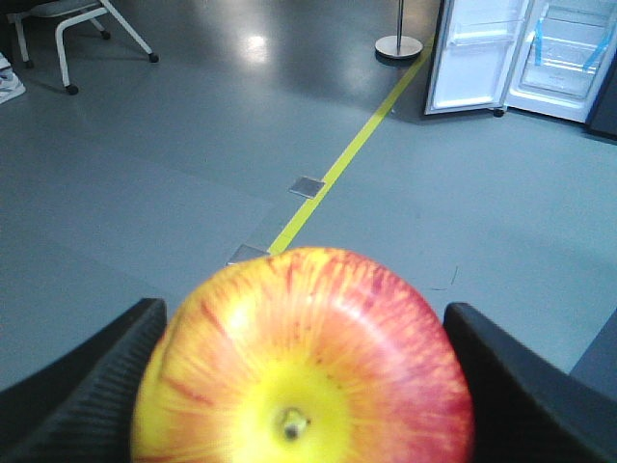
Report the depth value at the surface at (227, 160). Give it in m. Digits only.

2.11

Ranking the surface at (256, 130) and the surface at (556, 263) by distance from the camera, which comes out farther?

surface at (256, 130)

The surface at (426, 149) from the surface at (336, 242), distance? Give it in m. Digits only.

0.71

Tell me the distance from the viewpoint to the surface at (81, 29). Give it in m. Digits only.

3.18

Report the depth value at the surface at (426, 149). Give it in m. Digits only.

2.13

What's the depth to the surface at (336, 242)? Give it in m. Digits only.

1.73

